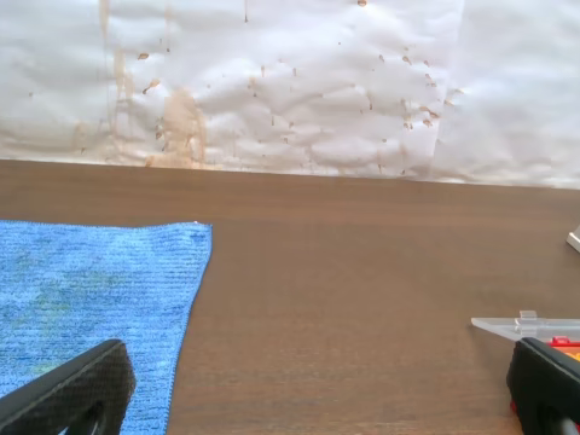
**Please report the left/right offset of the cloth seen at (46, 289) from the gripper.**
left by 24.4 centimetres

**The cloth: still ahead of the fingertips after they advance 10 centimetres in the direction they face?**
yes

